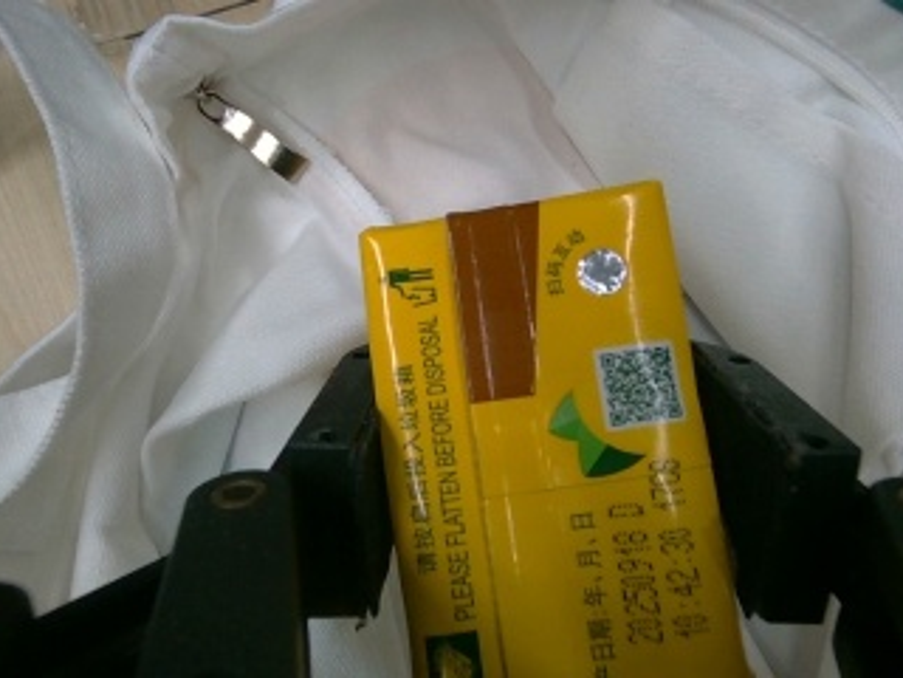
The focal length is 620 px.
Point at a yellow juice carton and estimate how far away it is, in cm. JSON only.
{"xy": [568, 580], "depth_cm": 8.6}
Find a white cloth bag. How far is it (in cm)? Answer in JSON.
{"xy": [876, 216], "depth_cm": 14.6}
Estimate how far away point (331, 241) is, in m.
0.17
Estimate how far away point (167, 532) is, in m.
0.16
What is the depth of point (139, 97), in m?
0.14
